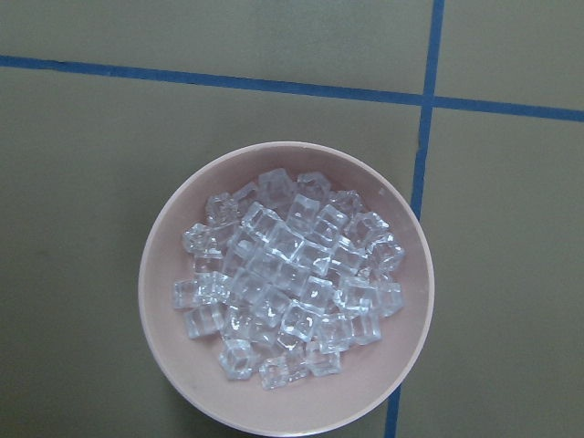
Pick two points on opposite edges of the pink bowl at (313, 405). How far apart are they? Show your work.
True size ≈ 20.1 cm
Opposite edges: (139, 288), (433, 288)
Size in the image = 433 − 139 = 294 px
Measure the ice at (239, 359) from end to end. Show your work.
True size ≈ 2.7 cm
Opposite edges: (219, 359), (253, 359)
Size in the image = 253 − 219 = 34 px
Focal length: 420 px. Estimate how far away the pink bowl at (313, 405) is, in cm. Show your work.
Distance = focal length × true size / size in the image = 420 × 20.1 / 294 = 28.7 cm
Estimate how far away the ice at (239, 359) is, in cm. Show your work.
Distance = focal length × true size / size in the image = 420 × 2.7 / 34 = 33.4 cm
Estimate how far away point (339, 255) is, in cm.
32.8
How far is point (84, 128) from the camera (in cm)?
38.6
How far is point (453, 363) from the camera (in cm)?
38.3
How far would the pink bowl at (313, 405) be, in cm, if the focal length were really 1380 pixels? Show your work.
Distance = focal length × true size / size in the image = 1380 × 20.1 / 294 = 94.3 cm
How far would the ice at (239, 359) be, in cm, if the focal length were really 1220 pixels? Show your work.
Distance = focal length × true size / size in the image = 1220 × 2.7 / 34 = 96.9 cm
